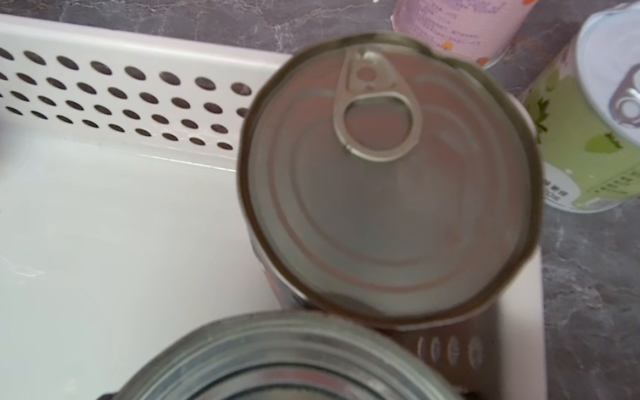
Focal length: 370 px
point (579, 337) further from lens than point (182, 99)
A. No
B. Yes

B

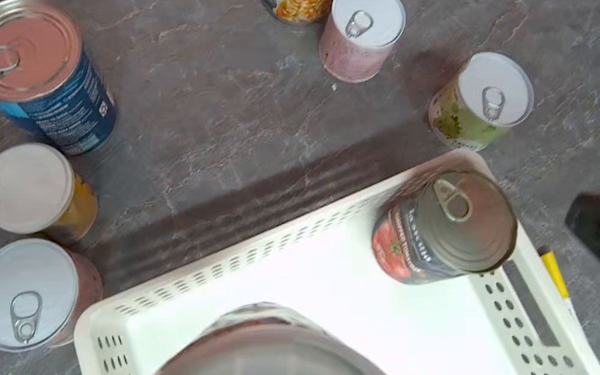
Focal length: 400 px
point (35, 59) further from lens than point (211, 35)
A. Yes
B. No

B

